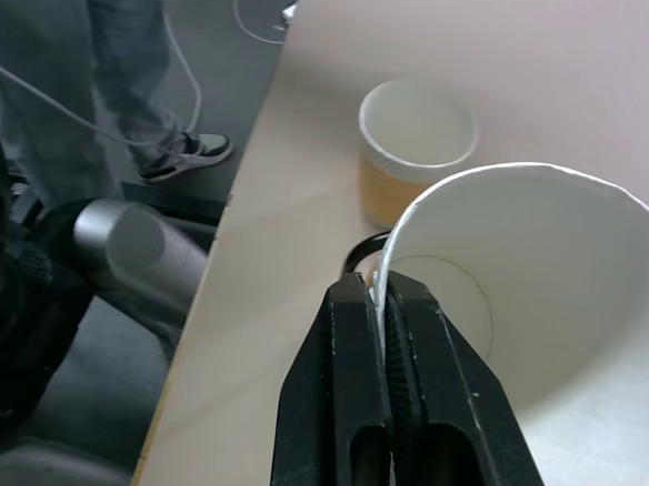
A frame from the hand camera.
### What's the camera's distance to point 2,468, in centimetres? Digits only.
32.7

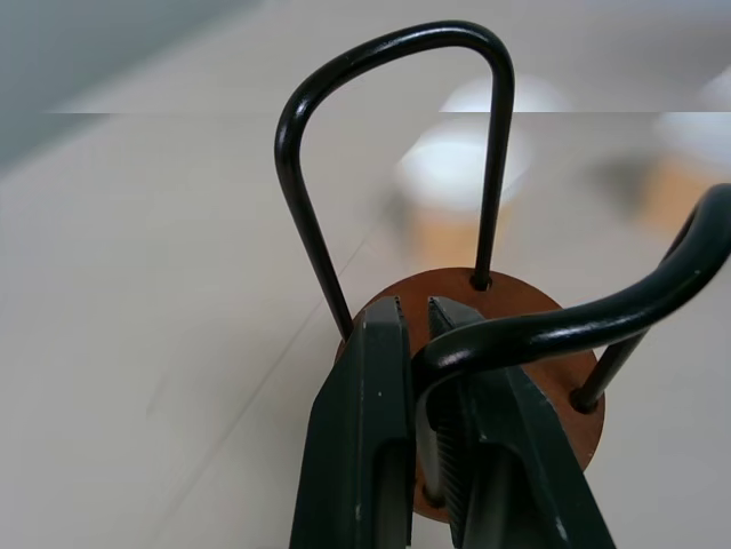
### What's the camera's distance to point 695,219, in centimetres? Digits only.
6.7

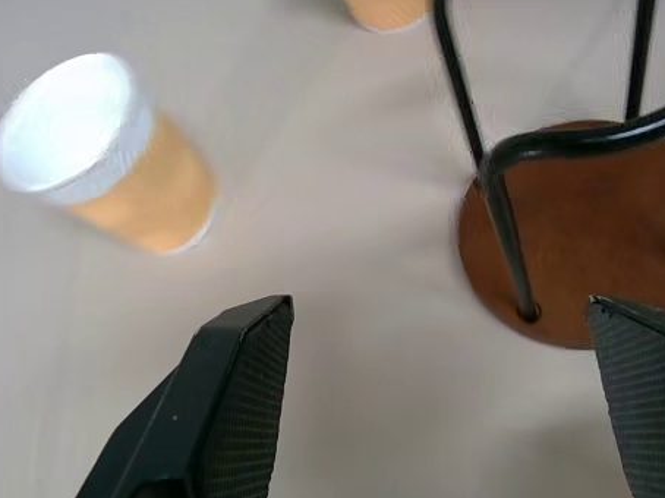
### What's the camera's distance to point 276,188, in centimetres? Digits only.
31.7

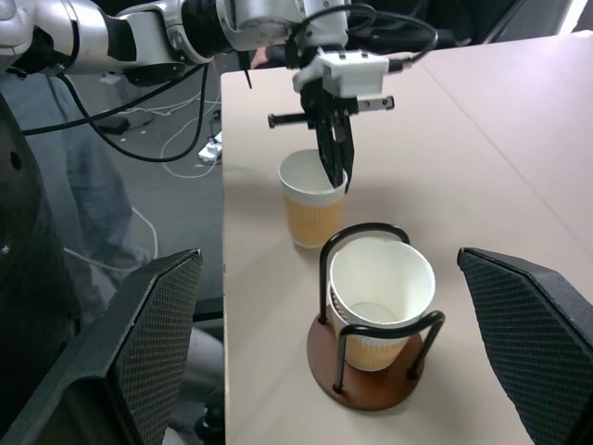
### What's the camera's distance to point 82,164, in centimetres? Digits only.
87.2

